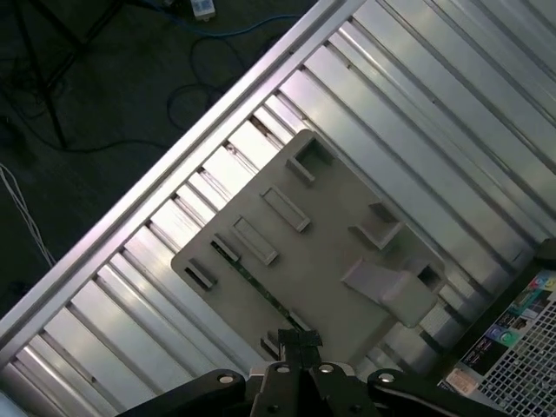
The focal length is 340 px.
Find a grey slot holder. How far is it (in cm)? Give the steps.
Location: (273, 195)
Edge pixels: (268, 190), (305, 228)
Span in the image = sqrt((305 - 268)^2 + (228 - 190)^2) = 53 px
Physical span ≈ 5.5 cm
Depth = focal length * physical span / span in the image = 340 * 5.5 / 53 = 35.3 cm
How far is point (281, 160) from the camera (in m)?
0.366
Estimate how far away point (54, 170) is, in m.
1.179
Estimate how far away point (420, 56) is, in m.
0.384
